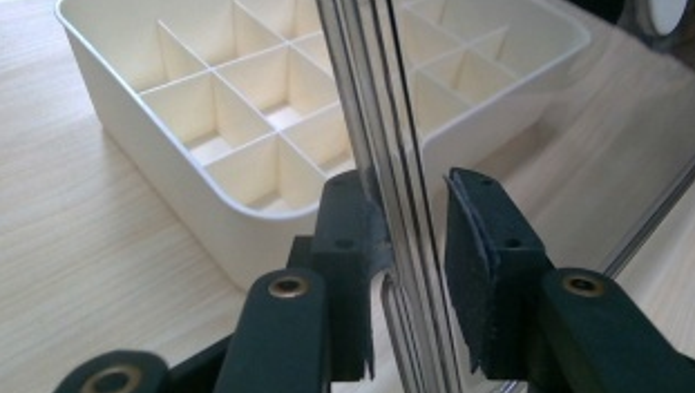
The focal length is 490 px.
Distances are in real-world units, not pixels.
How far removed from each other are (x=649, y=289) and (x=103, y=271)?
310 mm

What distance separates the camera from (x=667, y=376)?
5.4 centimetres

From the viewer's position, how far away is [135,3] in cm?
28.8

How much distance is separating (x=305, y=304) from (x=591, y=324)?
3.8cm

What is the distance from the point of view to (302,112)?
13.06 inches

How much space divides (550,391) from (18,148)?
31.0cm

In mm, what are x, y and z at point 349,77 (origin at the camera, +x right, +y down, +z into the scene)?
(0, -20, 79)

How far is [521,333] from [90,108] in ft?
1.027

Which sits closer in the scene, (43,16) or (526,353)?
(526,353)

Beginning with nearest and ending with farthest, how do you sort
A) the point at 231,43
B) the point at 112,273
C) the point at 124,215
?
the point at 112,273 < the point at 124,215 < the point at 231,43

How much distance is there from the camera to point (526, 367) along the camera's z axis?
8.1 centimetres

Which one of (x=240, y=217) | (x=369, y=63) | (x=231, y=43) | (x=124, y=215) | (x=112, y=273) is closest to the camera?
(x=369, y=63)

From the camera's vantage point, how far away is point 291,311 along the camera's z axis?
6.6 centimetres

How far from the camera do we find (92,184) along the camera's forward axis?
10.83 inches

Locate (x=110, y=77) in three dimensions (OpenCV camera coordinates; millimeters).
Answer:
(-113, -57, 230)

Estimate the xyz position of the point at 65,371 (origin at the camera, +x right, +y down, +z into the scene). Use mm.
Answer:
(-120, 75, 211)

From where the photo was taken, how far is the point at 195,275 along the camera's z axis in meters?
0.249

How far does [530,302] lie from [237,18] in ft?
1.042

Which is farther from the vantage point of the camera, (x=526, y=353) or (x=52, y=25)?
(x=52, y=25)

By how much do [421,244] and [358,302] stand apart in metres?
0.018

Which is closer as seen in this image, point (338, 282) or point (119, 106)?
point (338, 282)

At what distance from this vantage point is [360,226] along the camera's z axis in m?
0.085

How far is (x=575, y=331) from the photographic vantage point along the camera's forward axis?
6.2 centimetres
